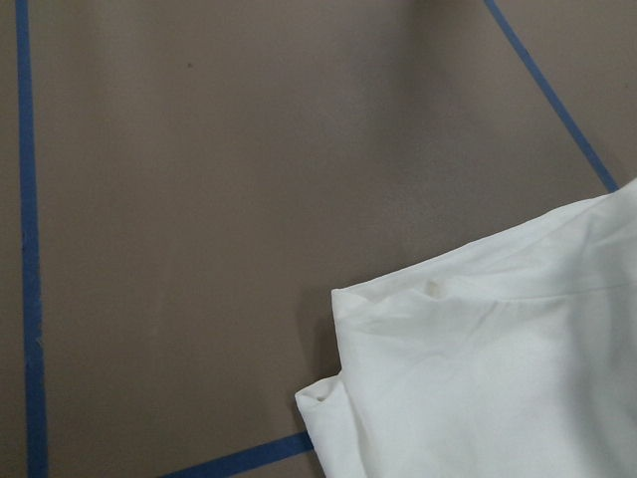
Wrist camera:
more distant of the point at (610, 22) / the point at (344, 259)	the point at (610, 22)
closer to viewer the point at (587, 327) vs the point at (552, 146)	the point at (587, 327)
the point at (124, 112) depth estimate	34 centimetres
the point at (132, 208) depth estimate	30 centimetres
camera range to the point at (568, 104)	37 centimetres
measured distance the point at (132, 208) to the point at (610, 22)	45 centimetres
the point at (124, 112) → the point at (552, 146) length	32 centimetres
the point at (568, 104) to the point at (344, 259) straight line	23 centimetres
